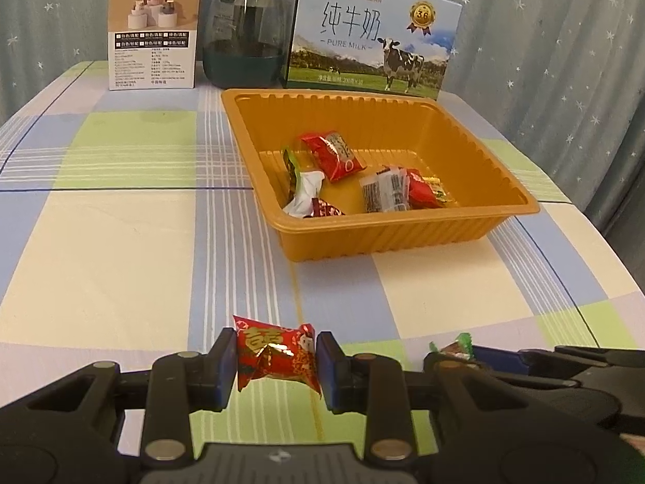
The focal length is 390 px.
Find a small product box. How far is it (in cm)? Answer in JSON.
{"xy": [152, 2], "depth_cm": 43.9}
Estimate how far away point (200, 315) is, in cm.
25.5
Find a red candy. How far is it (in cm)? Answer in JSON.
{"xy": [336, 159], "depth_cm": 37.3}
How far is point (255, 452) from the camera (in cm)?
6.0
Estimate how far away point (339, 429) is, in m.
0.206
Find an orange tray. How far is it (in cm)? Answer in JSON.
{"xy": [385, 128], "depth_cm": 43.3}
